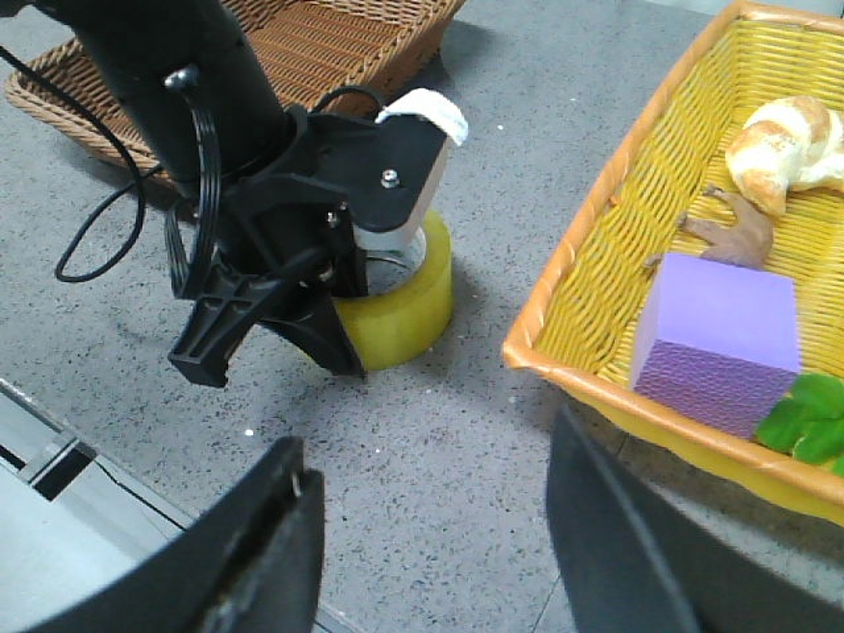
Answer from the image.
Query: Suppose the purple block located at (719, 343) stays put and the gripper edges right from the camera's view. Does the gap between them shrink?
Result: Yes
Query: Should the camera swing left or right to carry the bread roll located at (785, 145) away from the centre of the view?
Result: Left
